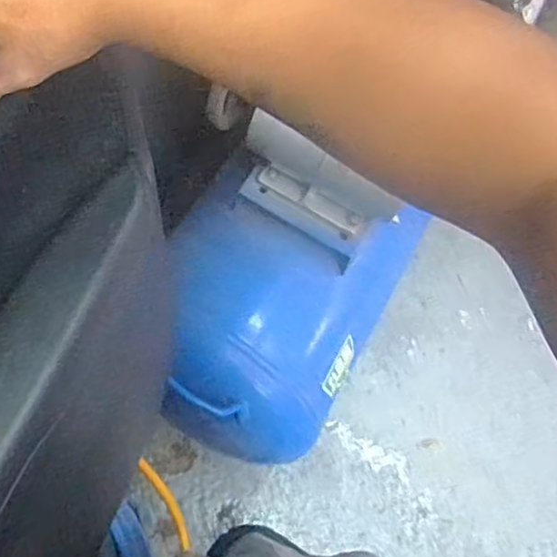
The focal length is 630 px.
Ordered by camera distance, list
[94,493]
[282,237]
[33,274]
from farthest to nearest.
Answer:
[282,237] → [94,493] → [33,274]

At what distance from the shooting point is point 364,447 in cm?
149.5

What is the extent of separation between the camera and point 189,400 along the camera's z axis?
90.2 cm

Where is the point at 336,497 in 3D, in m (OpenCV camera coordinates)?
(0.104, 0.443, 1.430)

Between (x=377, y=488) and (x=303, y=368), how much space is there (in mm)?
546

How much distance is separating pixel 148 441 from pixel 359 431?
1.555 ft

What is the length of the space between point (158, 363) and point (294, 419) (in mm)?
250

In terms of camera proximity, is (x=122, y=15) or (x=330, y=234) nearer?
(x=122, y=15)

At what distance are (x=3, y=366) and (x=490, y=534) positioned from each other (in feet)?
4.059

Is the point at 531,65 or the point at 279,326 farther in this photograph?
the point at 279,326

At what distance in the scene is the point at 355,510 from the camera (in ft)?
4.678

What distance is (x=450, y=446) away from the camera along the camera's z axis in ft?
4.940

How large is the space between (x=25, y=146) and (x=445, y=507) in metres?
1.282

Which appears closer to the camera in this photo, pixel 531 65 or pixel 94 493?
pixel 531 65

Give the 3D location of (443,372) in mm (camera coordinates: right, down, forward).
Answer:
(358, 199, 1553)

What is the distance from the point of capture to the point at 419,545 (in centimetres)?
143.9

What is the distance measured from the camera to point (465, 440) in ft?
4.940

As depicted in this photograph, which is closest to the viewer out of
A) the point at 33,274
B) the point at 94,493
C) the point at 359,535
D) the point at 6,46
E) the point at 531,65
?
the point at 531,65

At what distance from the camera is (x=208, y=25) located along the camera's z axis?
0.927ft

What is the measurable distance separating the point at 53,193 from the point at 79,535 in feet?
1.469

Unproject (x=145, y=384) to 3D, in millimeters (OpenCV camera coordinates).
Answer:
(-186, 139, 862)

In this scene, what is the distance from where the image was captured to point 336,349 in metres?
1.068

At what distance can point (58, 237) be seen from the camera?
19.74 inches
